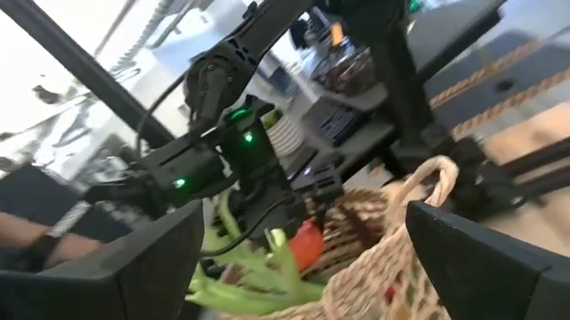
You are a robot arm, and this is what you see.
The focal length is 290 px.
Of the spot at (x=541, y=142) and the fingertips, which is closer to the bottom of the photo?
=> the fingertips
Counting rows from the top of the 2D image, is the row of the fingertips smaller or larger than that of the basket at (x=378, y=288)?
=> smaller
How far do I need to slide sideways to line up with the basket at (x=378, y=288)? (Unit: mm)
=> right by 82 mm
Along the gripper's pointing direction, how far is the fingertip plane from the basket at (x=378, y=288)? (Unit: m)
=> 0.121 m
